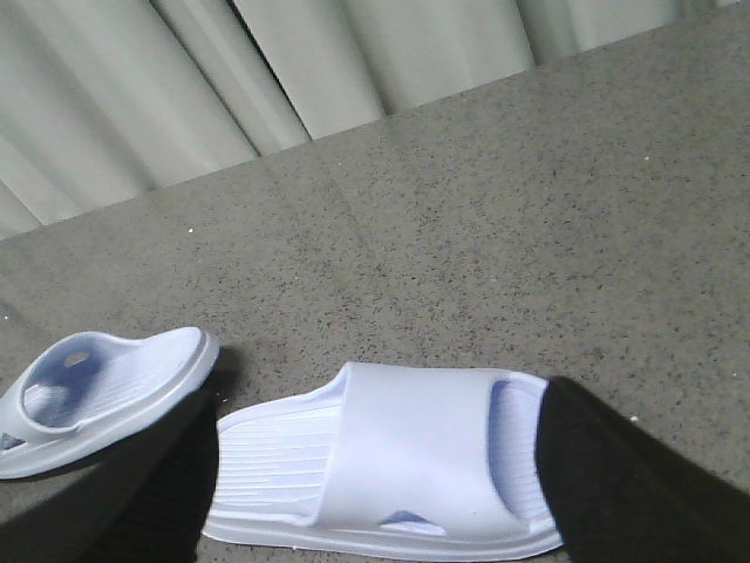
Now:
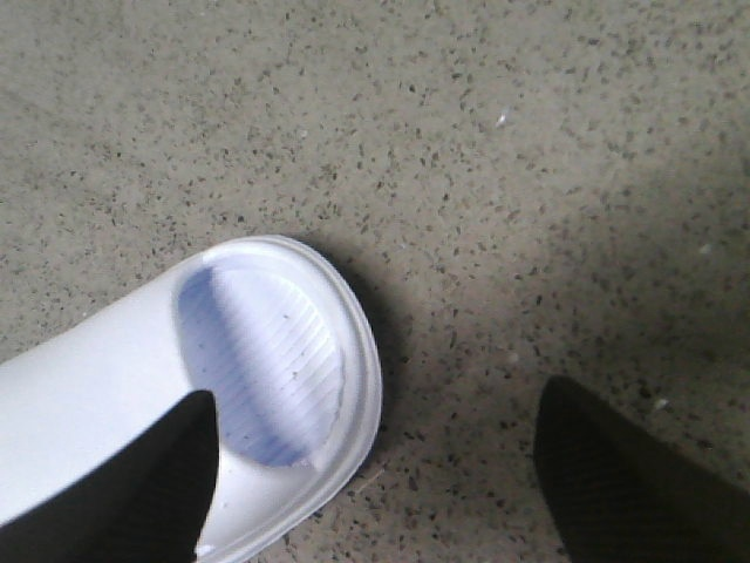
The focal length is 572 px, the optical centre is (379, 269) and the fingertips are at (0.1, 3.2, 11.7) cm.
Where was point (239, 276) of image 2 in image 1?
[523, 395]
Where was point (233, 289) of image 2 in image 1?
[517, 401]
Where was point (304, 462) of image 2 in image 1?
[525, 522]
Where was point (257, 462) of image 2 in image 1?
[503, 502]
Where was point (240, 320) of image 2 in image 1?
[513, 418]
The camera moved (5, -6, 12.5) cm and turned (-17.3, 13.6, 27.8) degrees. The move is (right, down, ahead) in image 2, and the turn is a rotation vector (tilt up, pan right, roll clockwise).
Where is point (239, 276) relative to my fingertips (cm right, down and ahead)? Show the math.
In image 1: (523, 395)
Lens distortion: small
With the camera's turn undone = (523, 395) rotated by (17.3, -13.6, -27.8) degrees = (387, 178)
Shift in x = 387 - 239 = 148 px
Pixels from centre = 387 - 379 = 8 px
Depth = (focal length * move right - pixels from centre * move ahead) / shift = (572 * 5 - 8 * 12.5) / 148 = (2860 - 100) / 148 = 2760 / 148 = 18.6 cm
Right of the camera = (x - centre x) * depth / focal length = (239 - 379) * 18.6 / 572 = -4.6 cm
Down from the camera = (y - centre y) * depth / focal length = (276 - 269) * 18.6 / 572 = 0.2 cm
From the fingertips = (right, down, depth) - fingertips = (-4.6, 0.2, 18.6) - (0.1, 3.2, 11.7) = (-4.7, -3.0, 6.9) cm
If I closed now, would that point be between the fingertips? no
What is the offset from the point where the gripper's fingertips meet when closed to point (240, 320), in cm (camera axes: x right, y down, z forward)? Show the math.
In image 1: (513, 418)
Lens distortion: small
With the camera's turn undone = (513, 418) rotated by (17.3, -13.6, -27.8) degrees = (388, 202)
Shift in x = 388 - 240 = 148 px
Pixels from centre = 388 - 379 = 9 px
Depth = (focal length * move right - pixels from centre * move ahead) / shift = (572 * 5 - 9 * 12.5) / 148 = (2860 - 112.5) / 148 = 2747.5 / 148 = 18.6 cm
Right of the camera = (x - centre x) * depth / focal length = (240 - 379) * 18.6 / 572 = -4.5 cm
Down from the camera = (y - centre y) * depth / focal length = (320 - 269) * 18.6 / 572 = 1.7 cm
From the fingertips = (right, down, depth) - fingertips = (-4.5, 1.7, 18.6) - (0.1, 3.2, 11.7) = (-4.6, -1.5, 6.9) cm
If I closed now, would that point be between the fingertips? no
